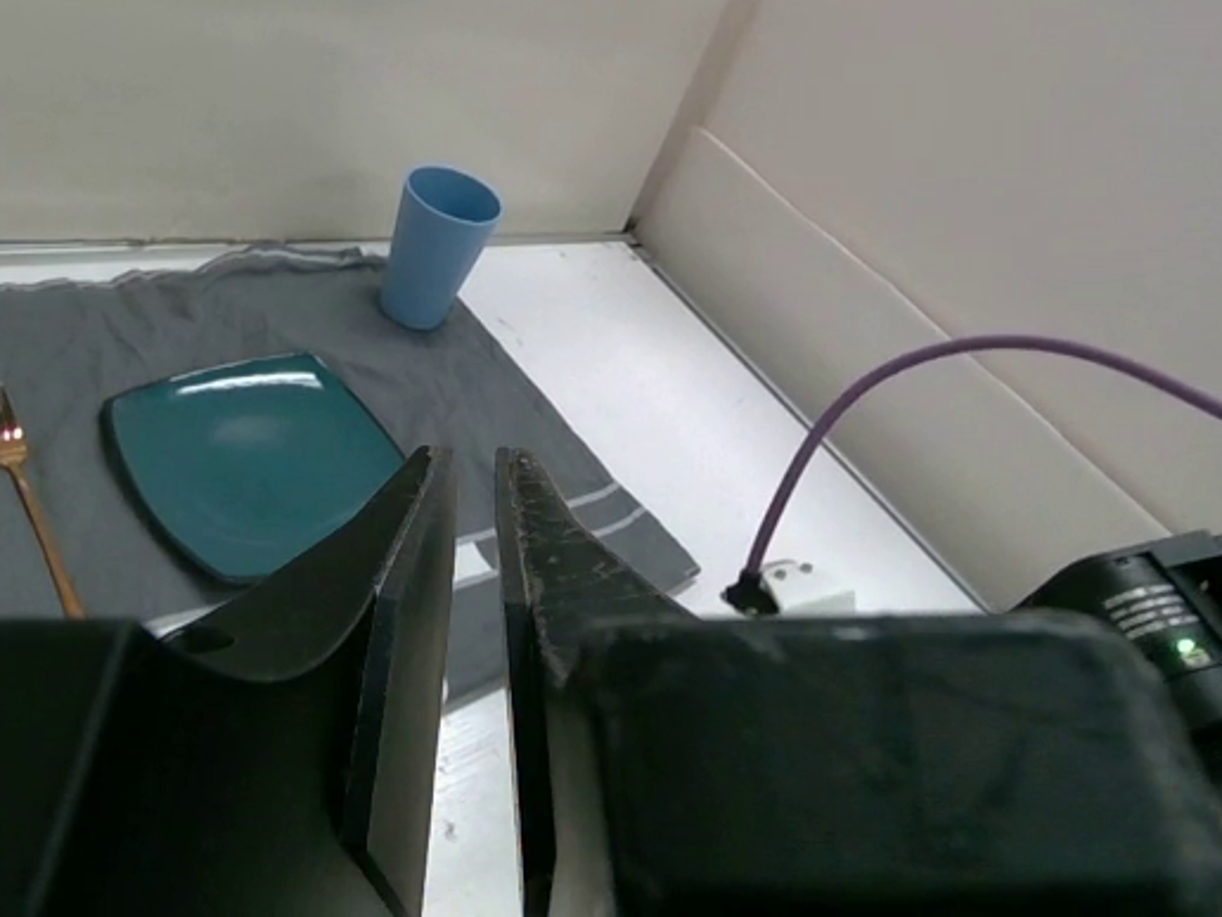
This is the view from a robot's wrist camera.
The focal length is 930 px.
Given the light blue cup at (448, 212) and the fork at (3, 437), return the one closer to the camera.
The fork.
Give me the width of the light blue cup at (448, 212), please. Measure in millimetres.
About 67 millimetres across.
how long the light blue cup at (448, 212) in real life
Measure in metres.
It's about 0.140 metres long.
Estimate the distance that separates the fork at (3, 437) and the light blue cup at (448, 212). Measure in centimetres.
Around 40.1 centimetres.
